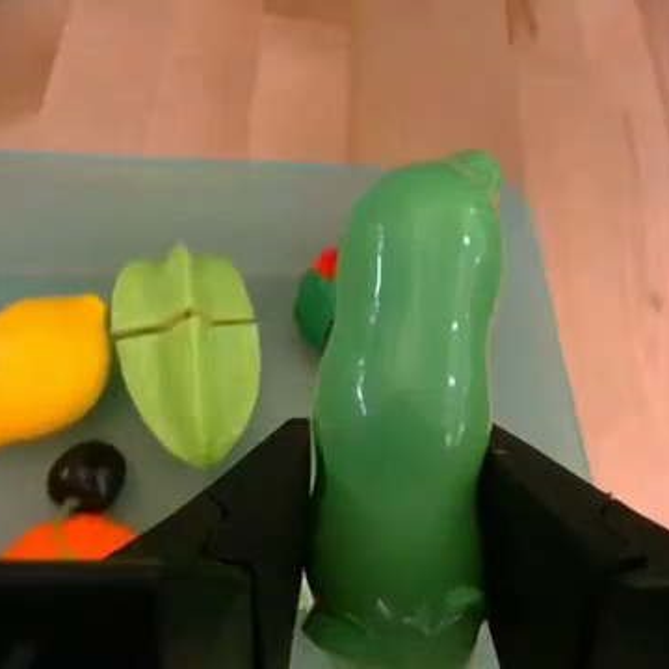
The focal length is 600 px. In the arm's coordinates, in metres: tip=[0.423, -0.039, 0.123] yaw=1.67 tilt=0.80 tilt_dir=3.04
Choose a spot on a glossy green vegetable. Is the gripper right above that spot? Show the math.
Glossy green vegetable: pixel (404, 391)
Spot straight below the gripper: (382, 446)
Gap right in the picture ≈ -0.005 m, after correcting for the viewing angle (in raw pixels, the point is right of the landing spot)
Gap up in the picture ≈ 0.000 m
Picture right, in the arm's axes = (cos(yaw), sin(yaw)) = (cos(1.67), sin(1.67)) = (-0.099, 0.995)
Picture up, in the arm's axes = (-sin(yaw), cos(yaw)) = (-0.995, -0.099)
Move = gap right × picture right + gap up × picture up = -0.005 × (-0.099, 0.995) + 0.000 × (-0.995, -0.099) = (0.000, -0.005) m
Goal = tip + move = (0.423, -0.039) + (0.000, -0.005) = (0.423, -0.044) m
Length of the move = √(0.000² + (-0.005)²) = 0.005 m
Lined up (within 0.02 m)? 0.005 < 0.02, so yes
